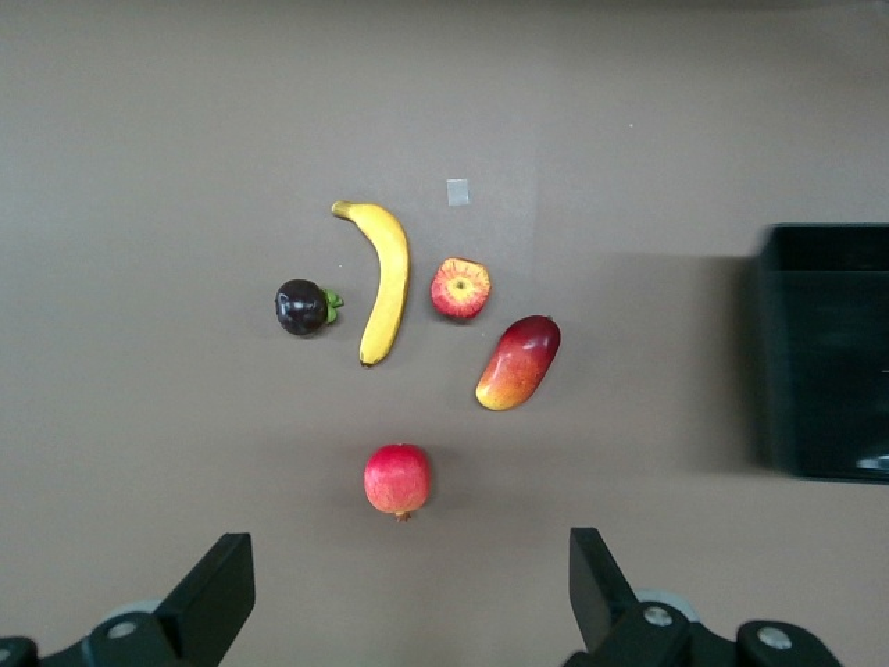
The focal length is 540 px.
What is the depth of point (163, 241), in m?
0.63
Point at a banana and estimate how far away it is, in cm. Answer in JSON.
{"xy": [371, 218], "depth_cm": 60.3}
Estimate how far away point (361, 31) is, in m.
0.61
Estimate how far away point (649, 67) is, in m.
0.62
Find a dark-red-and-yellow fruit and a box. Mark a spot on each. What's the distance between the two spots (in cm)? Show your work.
Dark-red-and-yellow fruit: at (529, 343), depth: about 58.6 cm
Box: at (823, 274), depth: about 62.5 cm
Difference across the image: about 35.9 cm
Depth difference = 62.5 - 58.6 = 3.9 cm
Distance = sqrt(difference across the image^2 + depth difference^2) = sqrt(35.9^2 + 3.9^2) = 36.1 cm
